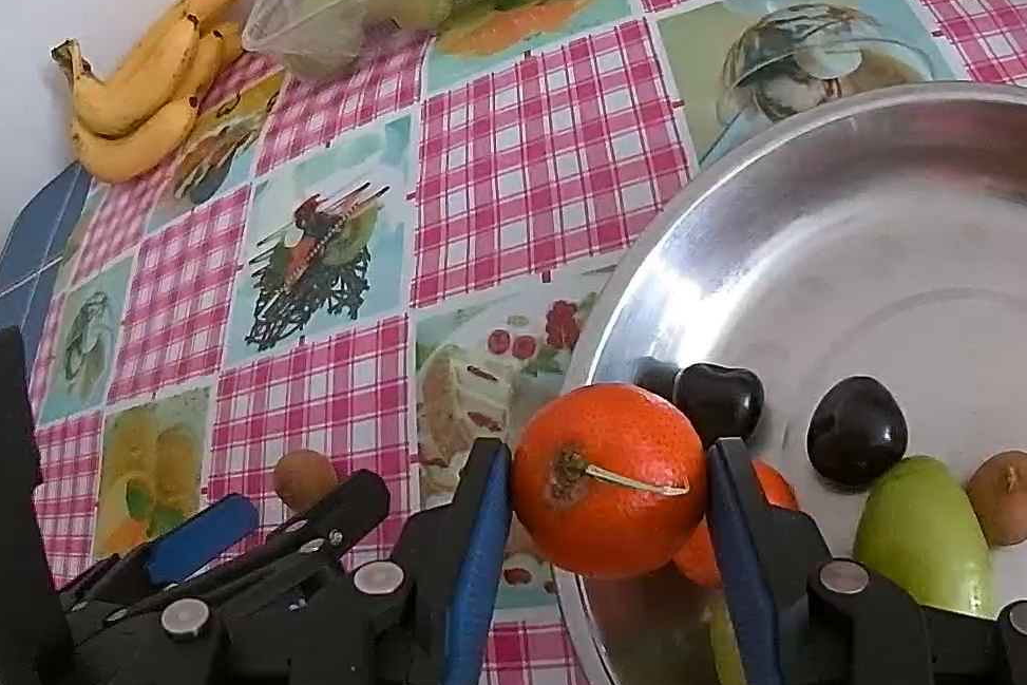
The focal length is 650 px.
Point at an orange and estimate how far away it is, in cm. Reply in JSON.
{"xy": [590, 525], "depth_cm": 10.4}
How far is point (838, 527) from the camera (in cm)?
16.8
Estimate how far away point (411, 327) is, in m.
0.254
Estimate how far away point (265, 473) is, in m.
0.249
